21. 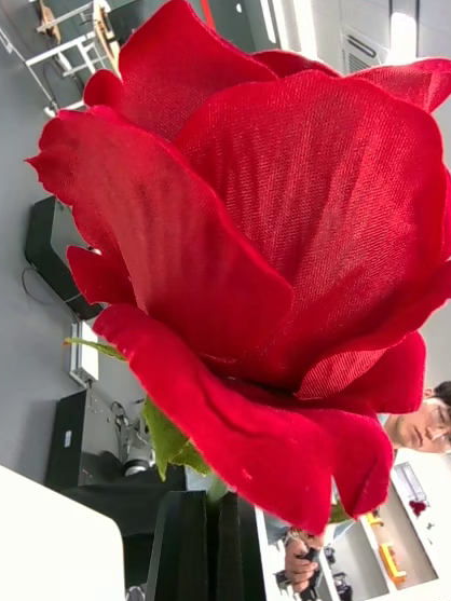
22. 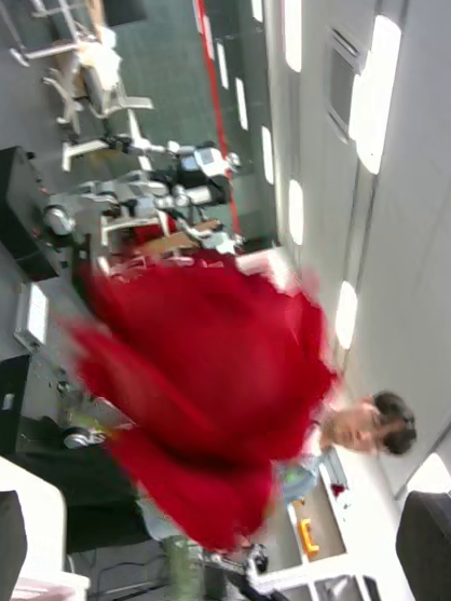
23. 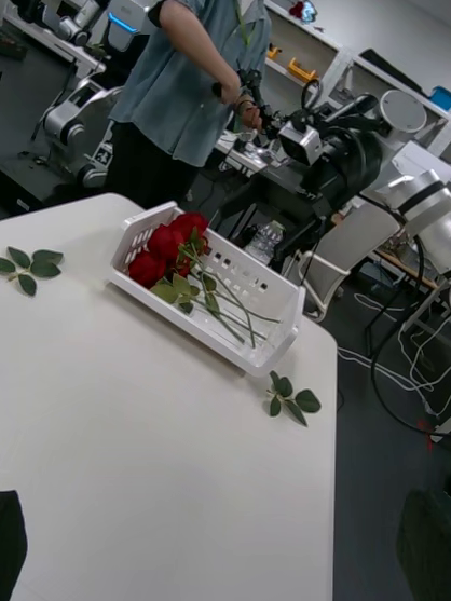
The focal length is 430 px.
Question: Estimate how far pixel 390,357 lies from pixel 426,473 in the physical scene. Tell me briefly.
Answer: Pixel 426,473 and pixel 390,357 sit about 3.7 ft from each other.

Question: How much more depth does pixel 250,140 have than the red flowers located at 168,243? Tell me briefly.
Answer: The range offset of pixel 250,140 beyond the red flowers located at 168,243 is 7.3 ft.

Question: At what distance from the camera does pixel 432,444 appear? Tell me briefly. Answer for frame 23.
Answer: The depth of pixel 432,444 is 8.4 ft.

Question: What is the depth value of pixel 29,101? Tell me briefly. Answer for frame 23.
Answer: Pixel 29,101 lies at roughly 12.5 ft from the camera.

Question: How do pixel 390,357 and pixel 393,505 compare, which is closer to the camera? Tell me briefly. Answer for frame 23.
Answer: Of pixel 390,357 and pixel 393,505, the shallower in depth is pixel 393,505.

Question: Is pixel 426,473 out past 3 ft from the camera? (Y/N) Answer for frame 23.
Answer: Y

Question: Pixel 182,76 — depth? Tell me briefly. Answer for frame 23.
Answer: Pixel 182,76 sits 4.3 ft from the camera.

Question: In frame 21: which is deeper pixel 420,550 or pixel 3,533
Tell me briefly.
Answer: Between pixel 420,550 and pixel 3,533, the object deeper in the scene is pixel 420,550.

